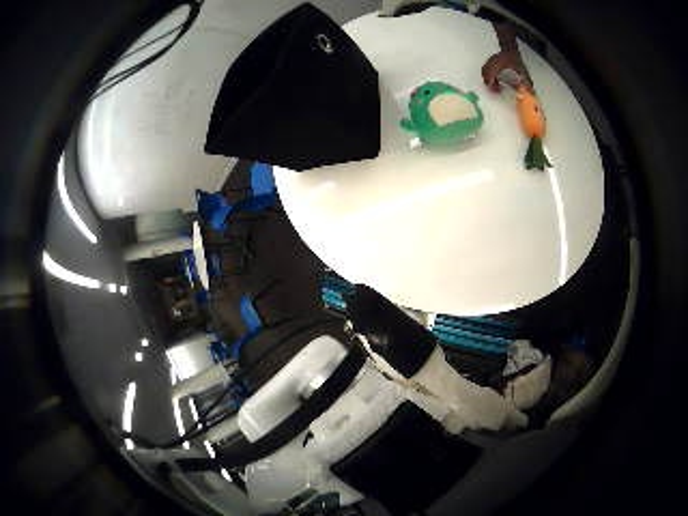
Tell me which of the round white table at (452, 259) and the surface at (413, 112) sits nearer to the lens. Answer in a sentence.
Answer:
When the round white table at (452, 259) and the surface at (413, 112) are compared by distance to the camera, the closer is the surface at (413, 112).
